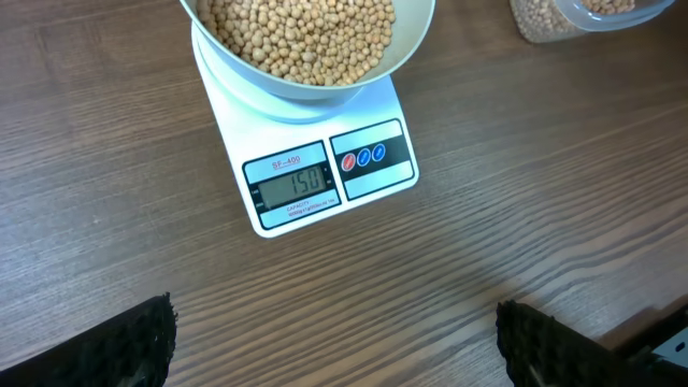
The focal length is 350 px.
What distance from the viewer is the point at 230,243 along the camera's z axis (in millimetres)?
279

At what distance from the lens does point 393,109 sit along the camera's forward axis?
307 millimetres

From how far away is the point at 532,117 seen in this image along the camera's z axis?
1.236 ft

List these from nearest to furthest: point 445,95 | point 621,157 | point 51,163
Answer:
point 51,163
point 445,95
point 621,157

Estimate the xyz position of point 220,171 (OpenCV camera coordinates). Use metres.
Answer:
(-0.101, -0.019, 0.282)

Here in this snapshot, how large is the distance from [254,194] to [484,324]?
250 mm

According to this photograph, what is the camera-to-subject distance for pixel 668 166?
1.413ft

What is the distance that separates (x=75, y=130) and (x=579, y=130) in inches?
19.22

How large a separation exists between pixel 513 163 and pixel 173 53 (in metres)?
0.34

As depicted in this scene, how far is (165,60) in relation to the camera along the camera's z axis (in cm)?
27.7

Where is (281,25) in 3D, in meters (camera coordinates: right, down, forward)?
(-0.045, -0.119, 0.244)

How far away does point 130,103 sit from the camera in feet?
0.88

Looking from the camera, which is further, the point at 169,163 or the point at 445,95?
the point at 445,95

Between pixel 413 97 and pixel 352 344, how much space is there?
23.4cm

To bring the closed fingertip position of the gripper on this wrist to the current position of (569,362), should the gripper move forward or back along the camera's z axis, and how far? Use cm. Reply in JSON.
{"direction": "back", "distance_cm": 2.4}

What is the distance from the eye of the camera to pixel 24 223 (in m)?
0.24

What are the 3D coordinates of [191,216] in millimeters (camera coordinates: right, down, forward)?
(-121, 17, 273)

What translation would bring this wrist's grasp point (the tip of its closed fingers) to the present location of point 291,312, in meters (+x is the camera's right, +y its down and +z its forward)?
(-0.043, 0.063, 0.192)

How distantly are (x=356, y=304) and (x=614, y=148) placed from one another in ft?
1.18

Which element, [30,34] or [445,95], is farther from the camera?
[445,95]

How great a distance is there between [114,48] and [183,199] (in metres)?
0.13

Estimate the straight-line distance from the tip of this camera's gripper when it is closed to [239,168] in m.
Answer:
0.20

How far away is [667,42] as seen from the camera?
45.2 centimetres

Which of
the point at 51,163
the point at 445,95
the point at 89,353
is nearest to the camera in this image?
the point at 89,353

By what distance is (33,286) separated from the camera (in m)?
0.24

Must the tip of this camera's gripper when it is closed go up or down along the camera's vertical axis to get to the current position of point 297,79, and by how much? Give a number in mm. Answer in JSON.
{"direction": "up", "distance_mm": 115}

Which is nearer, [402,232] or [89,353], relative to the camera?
[89,353]
